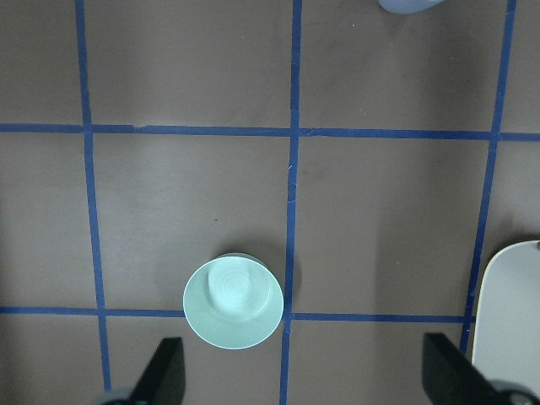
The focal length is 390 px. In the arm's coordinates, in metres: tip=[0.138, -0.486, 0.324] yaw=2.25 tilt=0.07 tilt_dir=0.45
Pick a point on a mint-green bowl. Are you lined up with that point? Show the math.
Mint-green bowl: pixel (233, 295)
Where the gripper would land: (286, 207)
Error right in the picture ≈ -0.071 m
Error up in the picture ≈ -0.118 m
Picture right, in the arm's axes = (cos(yaw), sin(yaw)) = (cos(2.25), sin(2.25)) = (-0.628, 0.778)
Picture up, in the arm's axes = (-sin(yaw), cos(yaw)) = (-0.778, -0.628)
Move = error right × picture right + error up × picture up = -0.071 × (-0.628, 0.778) + (-0.118) × (-0.778, -0.628) = (0.136, 0.019) m
New position = tip + move = (0.138, -0.486) + (0.136, 0.019) = (0.274, -0.467) m
Distance to move = √(0.136² + 0.019²) = 0.137 m
Lined up (within 0.02 m)? 0.137 ≥ 0.02, so no
